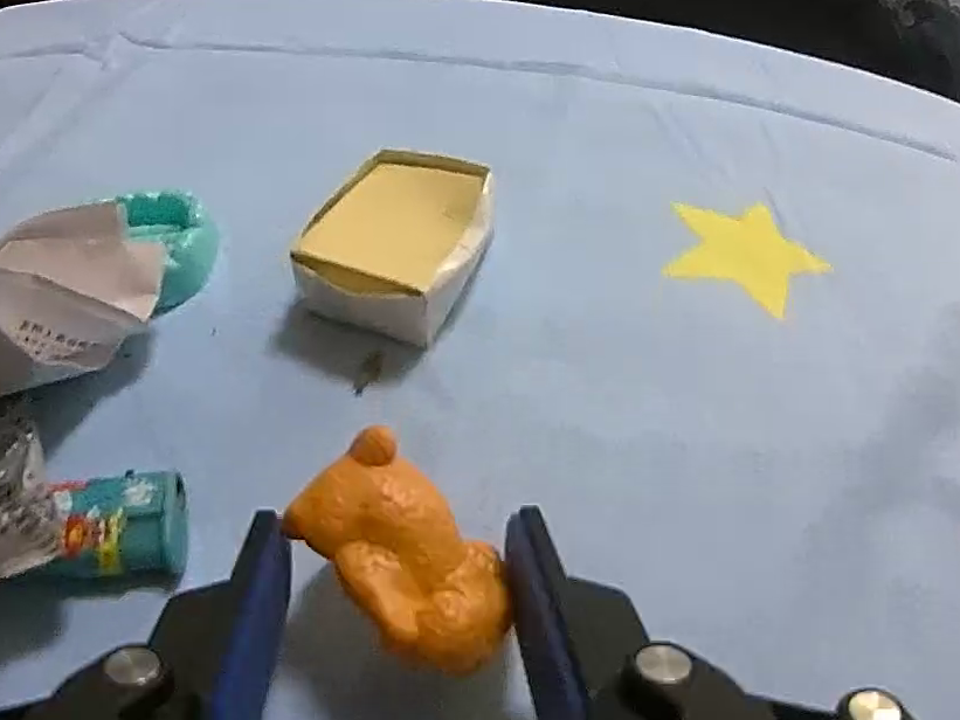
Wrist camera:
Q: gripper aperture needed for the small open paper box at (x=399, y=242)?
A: about 4.3 cm
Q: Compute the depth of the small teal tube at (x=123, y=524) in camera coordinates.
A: about 13.7 cm
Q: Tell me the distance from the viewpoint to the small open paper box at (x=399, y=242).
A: about 17.2 cm
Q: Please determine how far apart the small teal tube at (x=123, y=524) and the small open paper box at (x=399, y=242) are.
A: about 9.0 cm
